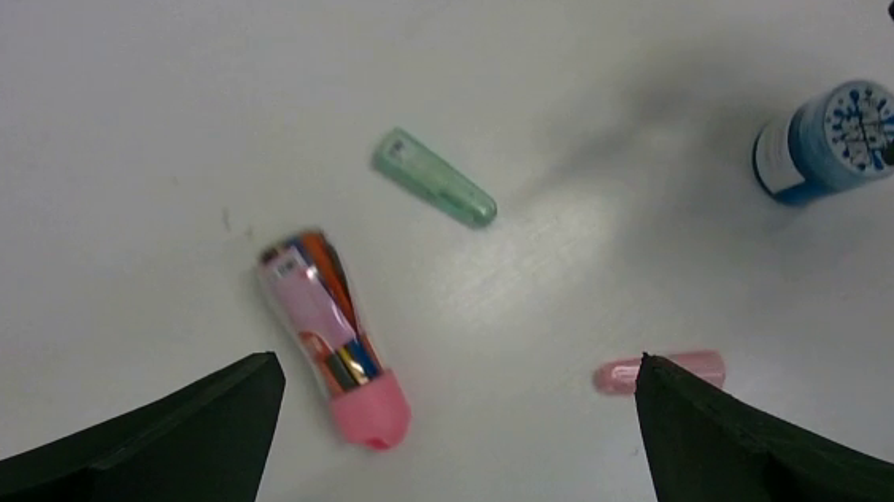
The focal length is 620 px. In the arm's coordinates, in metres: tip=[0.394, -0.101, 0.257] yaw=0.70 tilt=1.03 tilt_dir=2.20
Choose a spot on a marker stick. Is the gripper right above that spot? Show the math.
Marker stick: at (329, 335)
Where the gripper would land: (422, 380)
Offset right in the image ≈ -0.052 m
Offset up in the image ≈ 0.024 m
Image right, in the arm's axes = (cos(yaw), sin(yaw)) = (cos(0.70), sin(0.70)) = (0.765, 0.644)
Image up, in the arm's axes = (-sin(yaw), cos(yaw)) = (-0.644, 0.765)
Move = offset right × image right + offset up × image up = -0.052 × (0.765, 0.644) + 0.024 × (-0.644, 0.765) = (-0.055, -0.015) m
New position = tip + move = (0.394, -0.101) + (-0.055, -0.015) = (0.339, -0.116) m
Length of the move = √((-0.055)² + (-0.015)²) = 0.057 m
Lined up (within 0.02 m)? 0.057 ≥ 0.02, so no
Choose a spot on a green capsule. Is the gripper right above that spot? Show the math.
Green capsule: at (431, 177)
Where the gripper would land: (422, 380)
Offset right in the image ≈ 0.004 m
Offset up in the image ≈ 0.125 m
Image right, in the arm's axes = (cos(yaw), sin(yaw)) = (cos(0.70), sin(0.70)) = (0.765, 0.644)
Image up, in the arm's axes = (-sin(yaw), cos(yaw)) = (-0.644, 0.765)
Move = offset right × image right + offset up × image up = 0.004 × (0.765, 0.644) + 0.125 × (-0.644, 0.765) = (-0.077, 0.098) m
New position = tip + move = (0.394, -0.101) + (-0.077, 0.098) = (0.317, -0.003) m
Length of the move = √((-0.077)² + 0.098²) = 0.125 m
Lined up (within 0.02 m)? 0.125 ≥ 0.02, so no
